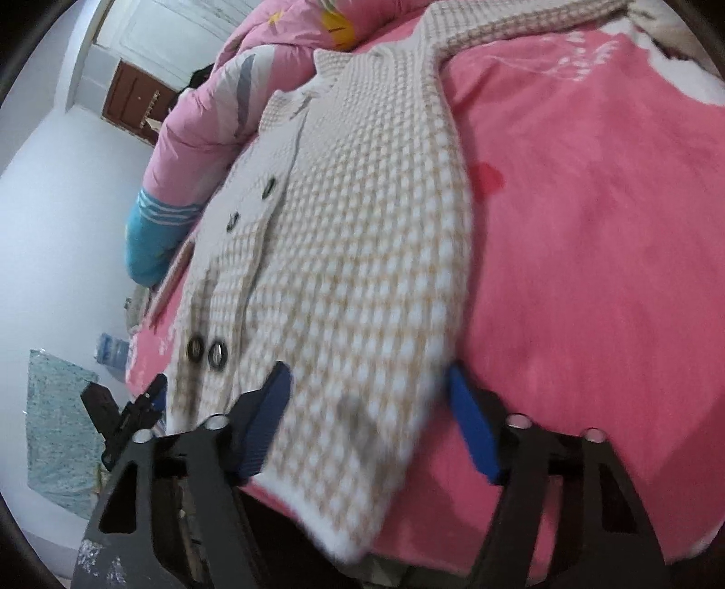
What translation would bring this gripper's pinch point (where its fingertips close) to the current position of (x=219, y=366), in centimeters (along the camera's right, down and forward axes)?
(-13.3, 1.9, 9.3)

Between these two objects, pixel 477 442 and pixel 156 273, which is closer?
pixel 477 442

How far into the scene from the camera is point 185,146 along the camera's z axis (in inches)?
21.79

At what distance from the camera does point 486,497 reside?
9.4cm

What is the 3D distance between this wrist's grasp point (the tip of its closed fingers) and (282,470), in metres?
0.090

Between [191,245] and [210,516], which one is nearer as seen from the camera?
[210,516]

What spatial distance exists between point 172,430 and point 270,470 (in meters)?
0.148

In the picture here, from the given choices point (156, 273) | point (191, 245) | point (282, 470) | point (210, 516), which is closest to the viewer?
point (210, 516)

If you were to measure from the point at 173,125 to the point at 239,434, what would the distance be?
2.744 ft

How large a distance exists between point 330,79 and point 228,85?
1.028 feet

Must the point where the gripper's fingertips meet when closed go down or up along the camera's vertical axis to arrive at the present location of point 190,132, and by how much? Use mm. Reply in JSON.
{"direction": "up", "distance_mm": 493}

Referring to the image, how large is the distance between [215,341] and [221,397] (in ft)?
0.197

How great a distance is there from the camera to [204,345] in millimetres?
253

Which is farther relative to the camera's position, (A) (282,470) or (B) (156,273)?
(B) (156,273)

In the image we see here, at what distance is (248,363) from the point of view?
20.4 centimetres

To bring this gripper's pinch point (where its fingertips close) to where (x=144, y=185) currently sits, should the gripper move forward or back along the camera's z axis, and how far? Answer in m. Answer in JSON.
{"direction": "forward", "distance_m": 0.477}

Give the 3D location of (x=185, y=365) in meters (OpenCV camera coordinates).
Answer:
(-0.187, 0.062, 0.239)

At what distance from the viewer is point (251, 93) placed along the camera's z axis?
1.733 ft

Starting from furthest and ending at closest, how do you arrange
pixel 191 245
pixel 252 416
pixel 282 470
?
pixel 191 245 → pixel 282 470 → pixel 252 416

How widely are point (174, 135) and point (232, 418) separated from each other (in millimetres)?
820

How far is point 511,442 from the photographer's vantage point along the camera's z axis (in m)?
0.071

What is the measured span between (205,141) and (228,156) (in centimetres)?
9.8

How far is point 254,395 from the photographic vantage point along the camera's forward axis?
0.311ft

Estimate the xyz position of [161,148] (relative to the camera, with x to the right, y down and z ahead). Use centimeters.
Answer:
(-57.6, -43.5, 53.8)

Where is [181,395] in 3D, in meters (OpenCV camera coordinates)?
(-0.187, 0.091, 0.227)

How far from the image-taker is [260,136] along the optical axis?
54.0 centimetres

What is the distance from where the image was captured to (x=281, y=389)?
0.112 m
